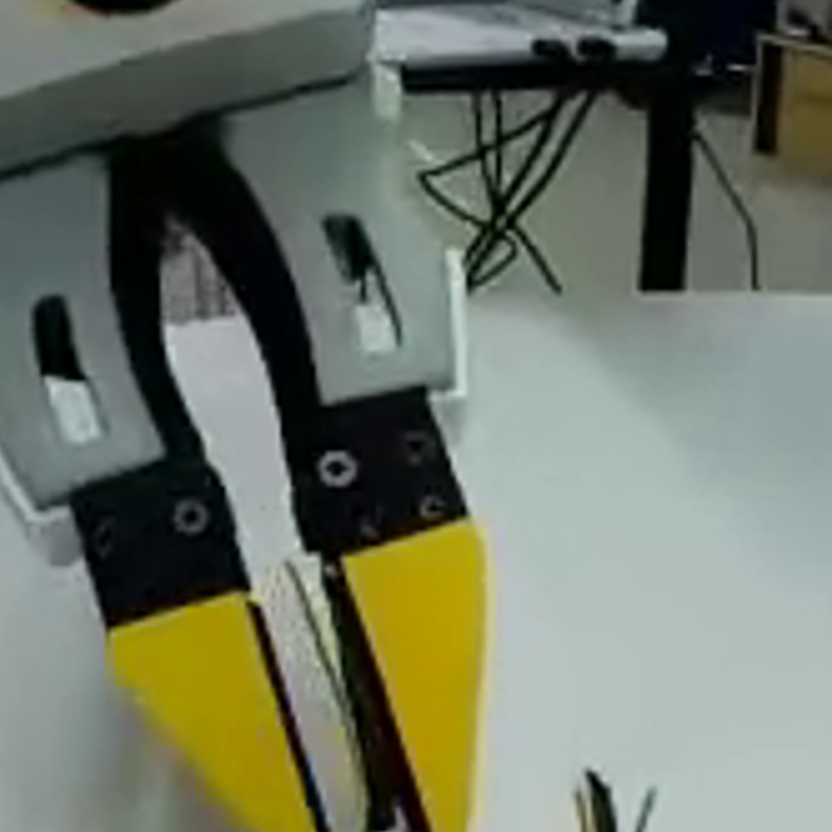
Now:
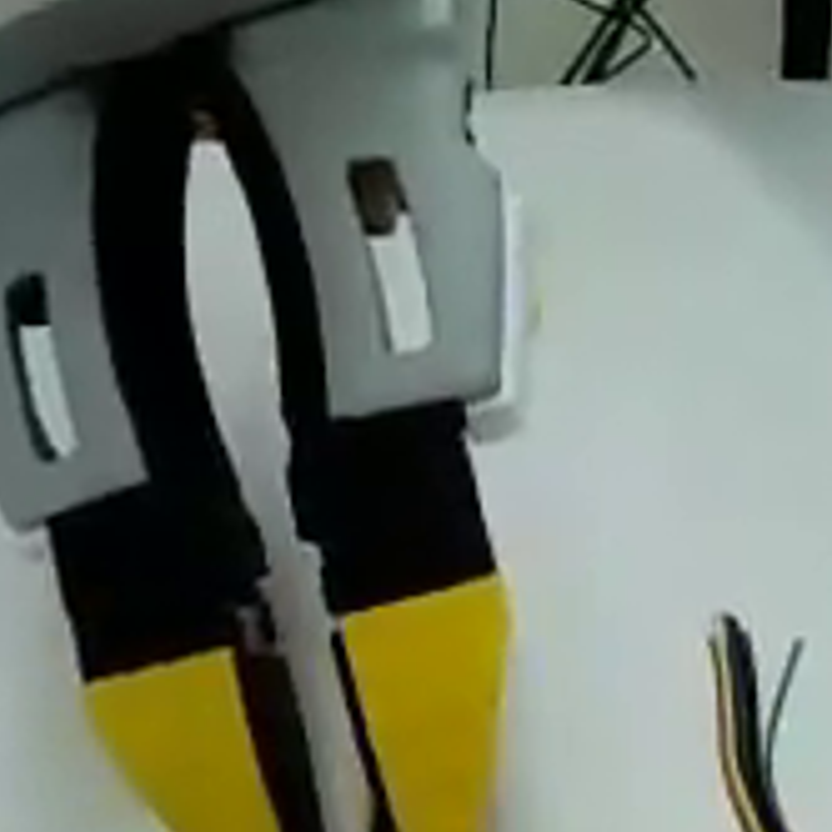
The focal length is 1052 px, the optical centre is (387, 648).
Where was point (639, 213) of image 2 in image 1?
[506, 417]
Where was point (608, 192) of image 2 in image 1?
[478, 398]
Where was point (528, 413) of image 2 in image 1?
hidden
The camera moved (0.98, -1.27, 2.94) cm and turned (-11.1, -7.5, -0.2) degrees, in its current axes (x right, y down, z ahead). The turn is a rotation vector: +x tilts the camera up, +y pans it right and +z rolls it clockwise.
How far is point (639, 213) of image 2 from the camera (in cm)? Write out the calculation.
In image 1: (506, 417)
Lens distortion: too large to triangulate
Estimated depth ≈ 36.7 cm
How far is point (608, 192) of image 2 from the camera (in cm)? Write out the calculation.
In image 1: (478, 398)
Lens distortion: too large to triangulate
Estimated depth ≈ 38.3 cm
